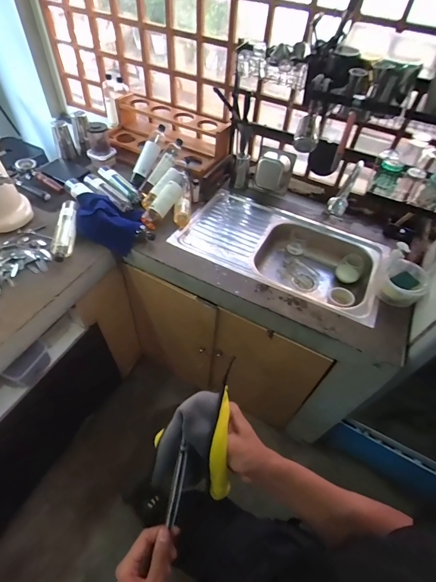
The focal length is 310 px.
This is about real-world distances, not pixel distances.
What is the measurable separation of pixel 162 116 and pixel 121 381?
1350 mm

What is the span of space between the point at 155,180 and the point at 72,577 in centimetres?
166.7

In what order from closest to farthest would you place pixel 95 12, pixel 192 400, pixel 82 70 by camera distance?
pixel 192 400, pixel 95 12, pixel 82 70

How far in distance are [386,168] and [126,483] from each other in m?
1.73

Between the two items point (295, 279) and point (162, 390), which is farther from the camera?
point (162, 390)

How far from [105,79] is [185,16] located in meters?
0.51

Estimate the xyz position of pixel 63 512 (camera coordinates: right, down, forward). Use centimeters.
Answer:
(-68.7, 98.8, 136.4)

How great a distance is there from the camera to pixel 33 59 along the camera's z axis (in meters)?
1.52

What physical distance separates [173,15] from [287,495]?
1.56 metres

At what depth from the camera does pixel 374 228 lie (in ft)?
4.12

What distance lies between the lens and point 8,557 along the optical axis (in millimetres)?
1244

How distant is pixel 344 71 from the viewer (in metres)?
0.84

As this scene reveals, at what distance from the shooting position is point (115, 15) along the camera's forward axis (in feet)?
4.14

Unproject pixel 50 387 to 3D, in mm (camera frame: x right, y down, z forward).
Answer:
(-814, 467, 1485)

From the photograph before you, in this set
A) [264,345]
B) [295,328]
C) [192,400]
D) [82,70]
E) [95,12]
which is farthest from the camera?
[82,70]

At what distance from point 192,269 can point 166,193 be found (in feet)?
1.03

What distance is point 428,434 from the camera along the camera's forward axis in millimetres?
1138

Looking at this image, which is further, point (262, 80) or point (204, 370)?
point (204, 370)

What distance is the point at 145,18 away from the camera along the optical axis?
3.990ft

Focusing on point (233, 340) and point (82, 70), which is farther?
point (82, 70)

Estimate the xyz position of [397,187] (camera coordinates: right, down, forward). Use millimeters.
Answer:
(623, -360, 1066)

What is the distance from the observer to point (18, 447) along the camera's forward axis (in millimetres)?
1389

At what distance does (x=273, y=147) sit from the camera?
4.269 ft
